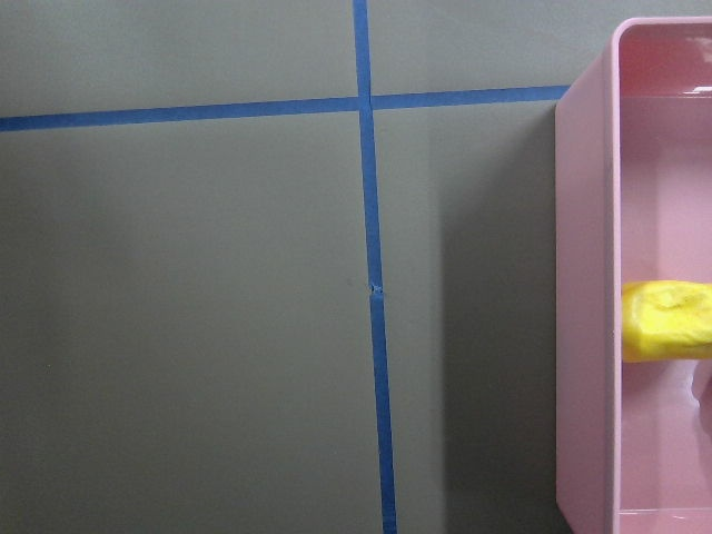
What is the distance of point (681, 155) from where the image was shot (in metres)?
0.37

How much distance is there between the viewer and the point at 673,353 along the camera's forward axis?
31.4 centimetres

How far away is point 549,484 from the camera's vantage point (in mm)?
380

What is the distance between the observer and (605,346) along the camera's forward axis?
0.28 meters

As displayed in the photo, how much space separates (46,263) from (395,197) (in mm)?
257

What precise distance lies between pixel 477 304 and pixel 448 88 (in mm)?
157

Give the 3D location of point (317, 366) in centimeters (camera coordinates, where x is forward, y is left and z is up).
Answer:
(37.7, 2.8, -7.0)

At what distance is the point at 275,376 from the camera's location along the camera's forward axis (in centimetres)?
37.7

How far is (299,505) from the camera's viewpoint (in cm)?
38.0

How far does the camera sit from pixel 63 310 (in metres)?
0.38

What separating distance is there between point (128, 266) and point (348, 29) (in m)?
0.23

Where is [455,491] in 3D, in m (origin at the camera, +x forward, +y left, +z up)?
(0.380, -0.073, -0.162)

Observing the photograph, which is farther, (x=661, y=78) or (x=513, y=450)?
(x=513, y=450)

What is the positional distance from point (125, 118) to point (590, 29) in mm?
340

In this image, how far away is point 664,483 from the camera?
1.235 ft

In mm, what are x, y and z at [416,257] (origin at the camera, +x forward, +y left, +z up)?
(375, -44, 9)

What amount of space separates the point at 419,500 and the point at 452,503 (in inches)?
0.94

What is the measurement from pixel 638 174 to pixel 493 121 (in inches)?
4.31

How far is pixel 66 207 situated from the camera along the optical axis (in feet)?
1.22
